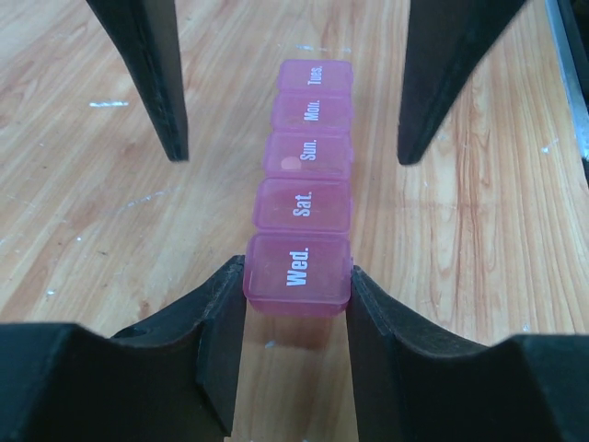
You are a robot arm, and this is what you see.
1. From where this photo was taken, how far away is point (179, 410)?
6.7 cm
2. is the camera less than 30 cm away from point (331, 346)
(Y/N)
Y
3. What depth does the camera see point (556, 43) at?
26.1 cm
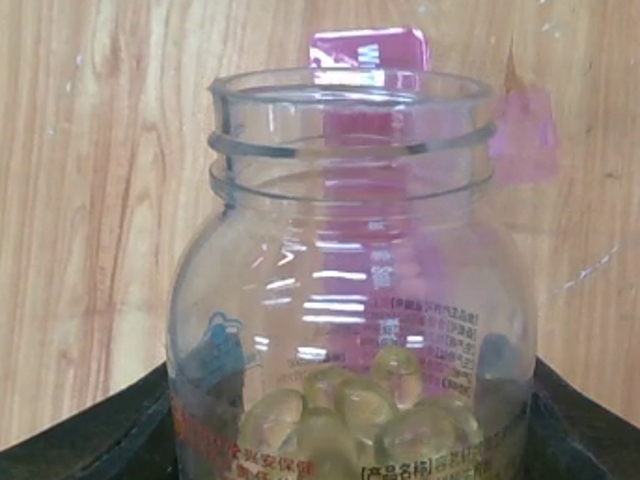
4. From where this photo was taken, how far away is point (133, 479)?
9.1 cm
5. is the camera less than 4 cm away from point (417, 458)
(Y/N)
N
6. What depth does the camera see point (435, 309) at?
8.4 cm
